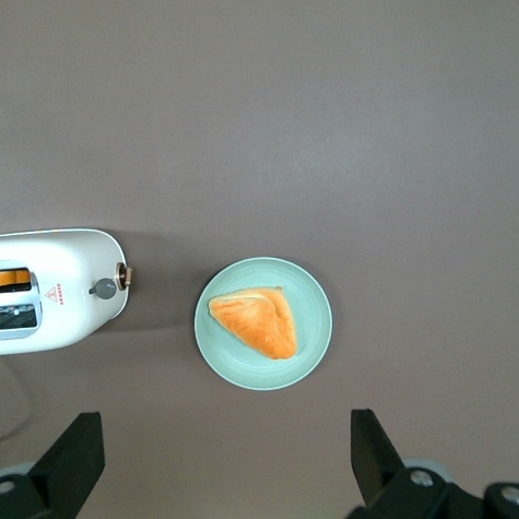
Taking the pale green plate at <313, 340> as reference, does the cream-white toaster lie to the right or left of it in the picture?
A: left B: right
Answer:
A
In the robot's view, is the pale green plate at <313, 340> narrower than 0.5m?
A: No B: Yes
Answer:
B
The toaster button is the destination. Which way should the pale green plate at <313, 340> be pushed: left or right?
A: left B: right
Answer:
A
